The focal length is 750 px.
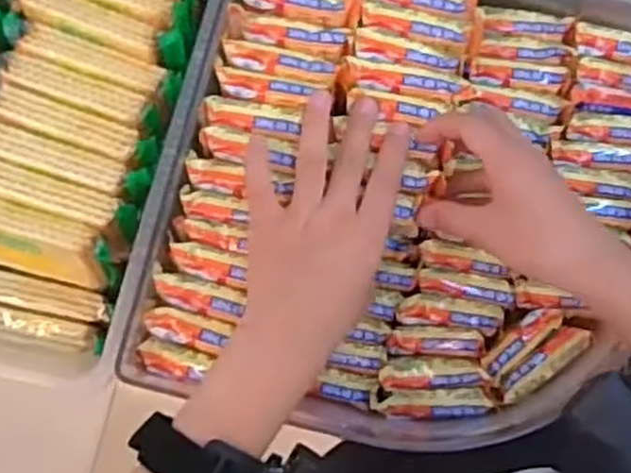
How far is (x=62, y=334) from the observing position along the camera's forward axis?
0.497 meters

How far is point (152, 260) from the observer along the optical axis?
45.3 centimetres

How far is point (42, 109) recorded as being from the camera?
1.519ft

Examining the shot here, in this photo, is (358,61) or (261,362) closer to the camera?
(261,362)

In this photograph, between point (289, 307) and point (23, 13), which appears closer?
point (289, 307)

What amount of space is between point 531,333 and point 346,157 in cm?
17.0

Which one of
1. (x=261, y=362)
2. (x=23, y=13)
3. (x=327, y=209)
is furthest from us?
(x=23, y=13)

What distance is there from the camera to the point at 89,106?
1.509 feet

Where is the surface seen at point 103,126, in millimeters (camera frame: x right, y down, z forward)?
(-123, -65, 458)

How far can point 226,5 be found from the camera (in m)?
0.465

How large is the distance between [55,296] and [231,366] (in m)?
0.171

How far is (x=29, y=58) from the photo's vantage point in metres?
0.466

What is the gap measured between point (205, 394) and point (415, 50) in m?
0.236

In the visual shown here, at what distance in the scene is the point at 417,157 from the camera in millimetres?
451

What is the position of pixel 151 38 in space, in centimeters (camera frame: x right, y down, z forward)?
(-9.6, -11.8, 45.7)

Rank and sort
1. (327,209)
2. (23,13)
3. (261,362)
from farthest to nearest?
(23,13)
(327,209)
(261,362)

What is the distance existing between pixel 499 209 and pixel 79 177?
0.797 ft

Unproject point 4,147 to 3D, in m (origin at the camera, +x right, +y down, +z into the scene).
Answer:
(-0.180, -0.053, 0.465)

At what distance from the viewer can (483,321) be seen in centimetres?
48.5

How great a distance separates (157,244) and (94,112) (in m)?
0.086

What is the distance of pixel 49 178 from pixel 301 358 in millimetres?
188

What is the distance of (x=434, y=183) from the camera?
1.495ft

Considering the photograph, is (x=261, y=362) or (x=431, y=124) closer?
(x=261, y=362)
